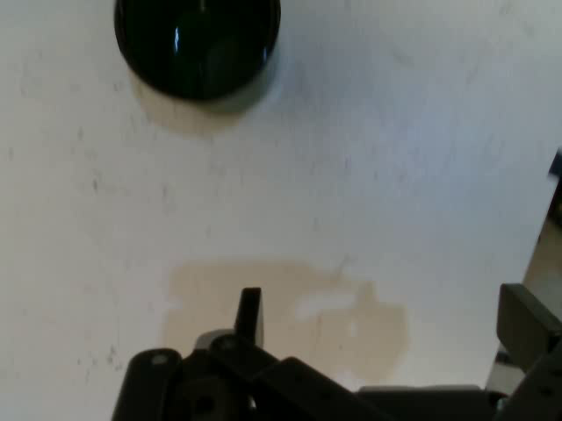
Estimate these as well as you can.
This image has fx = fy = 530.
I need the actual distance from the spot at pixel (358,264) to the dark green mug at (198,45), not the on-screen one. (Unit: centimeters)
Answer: 18.3 centimeters
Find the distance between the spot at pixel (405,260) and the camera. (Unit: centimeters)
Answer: 36.1 centimeters
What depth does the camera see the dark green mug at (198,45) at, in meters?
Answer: 0.355 meters
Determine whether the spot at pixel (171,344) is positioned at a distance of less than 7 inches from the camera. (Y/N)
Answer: N
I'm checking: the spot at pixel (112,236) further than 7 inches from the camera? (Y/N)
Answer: Y
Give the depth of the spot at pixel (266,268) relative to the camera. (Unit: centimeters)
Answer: 37.0 centimeters
